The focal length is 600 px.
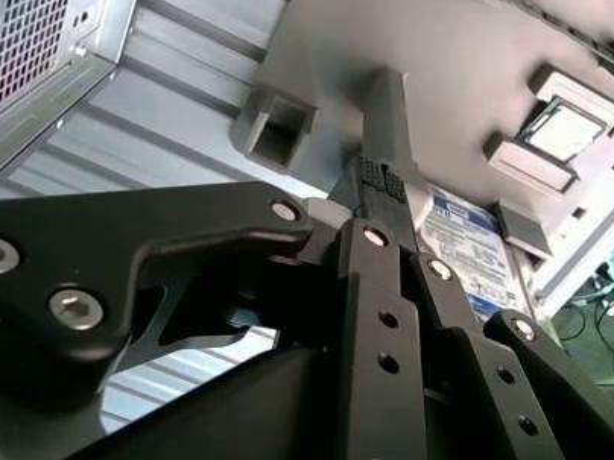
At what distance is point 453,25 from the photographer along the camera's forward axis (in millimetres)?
331

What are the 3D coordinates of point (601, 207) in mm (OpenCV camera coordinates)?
(196, -15, 390)

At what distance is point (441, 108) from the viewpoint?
0.357 m

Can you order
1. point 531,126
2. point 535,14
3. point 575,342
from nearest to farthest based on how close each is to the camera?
point 535,14 < point 531,126 < point 575,342

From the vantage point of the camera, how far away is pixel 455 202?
37.1 cm

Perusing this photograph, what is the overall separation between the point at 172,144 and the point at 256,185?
0.287m

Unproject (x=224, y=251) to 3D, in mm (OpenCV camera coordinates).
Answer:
(-14, 4, 103)

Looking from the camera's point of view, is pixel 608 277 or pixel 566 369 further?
pixel 608 277

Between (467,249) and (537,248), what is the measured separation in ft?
0.194

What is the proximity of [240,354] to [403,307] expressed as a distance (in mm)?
406

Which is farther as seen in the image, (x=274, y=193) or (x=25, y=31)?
(x=25, y=31)

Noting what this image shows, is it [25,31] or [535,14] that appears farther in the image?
[535,14]

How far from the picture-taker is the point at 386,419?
0.241 feet

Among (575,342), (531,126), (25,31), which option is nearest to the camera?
(25,31)

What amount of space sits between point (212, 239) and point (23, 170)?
362 millimetres

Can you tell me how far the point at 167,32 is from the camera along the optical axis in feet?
1.158

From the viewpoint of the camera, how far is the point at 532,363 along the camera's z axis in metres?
0.111

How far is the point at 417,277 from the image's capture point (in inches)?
5.02

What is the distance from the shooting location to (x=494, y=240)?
355 millimetres

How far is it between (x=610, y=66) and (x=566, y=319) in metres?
1.294

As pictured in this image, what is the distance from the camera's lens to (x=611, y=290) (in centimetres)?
140.1

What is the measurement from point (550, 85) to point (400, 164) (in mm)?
146

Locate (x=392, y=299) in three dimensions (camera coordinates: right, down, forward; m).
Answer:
(0.015, 0.012, 0.102)
